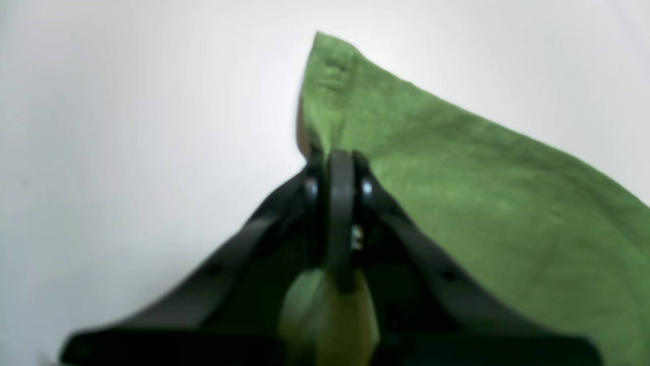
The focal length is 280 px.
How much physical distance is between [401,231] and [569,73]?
0.483 ft

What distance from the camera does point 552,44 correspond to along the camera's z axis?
14.6 cm

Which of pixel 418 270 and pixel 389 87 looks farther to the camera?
pixel 389 87

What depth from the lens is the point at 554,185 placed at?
14.5 cm

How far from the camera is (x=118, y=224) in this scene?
0.396ft

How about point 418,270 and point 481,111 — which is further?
point 481,111

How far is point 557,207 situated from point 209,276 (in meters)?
0.169

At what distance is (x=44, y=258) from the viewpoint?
0.117m

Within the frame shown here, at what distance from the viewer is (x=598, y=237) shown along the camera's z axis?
0.143 meters

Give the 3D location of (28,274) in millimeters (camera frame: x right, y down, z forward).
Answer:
(-130, 38, 116)

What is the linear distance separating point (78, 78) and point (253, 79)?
7.8 cm

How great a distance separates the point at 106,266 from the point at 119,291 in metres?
0.012

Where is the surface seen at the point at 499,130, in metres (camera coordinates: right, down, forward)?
(0.087, -0.028, 0.141)

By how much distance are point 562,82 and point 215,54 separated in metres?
0.180

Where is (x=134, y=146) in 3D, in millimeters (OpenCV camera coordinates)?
(-88, -18, 124)

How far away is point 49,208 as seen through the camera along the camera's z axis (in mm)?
119

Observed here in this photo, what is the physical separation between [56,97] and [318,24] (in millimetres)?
124

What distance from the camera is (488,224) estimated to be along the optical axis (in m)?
0.136

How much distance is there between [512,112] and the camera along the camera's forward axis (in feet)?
0.466

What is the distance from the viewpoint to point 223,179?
4.98 inches
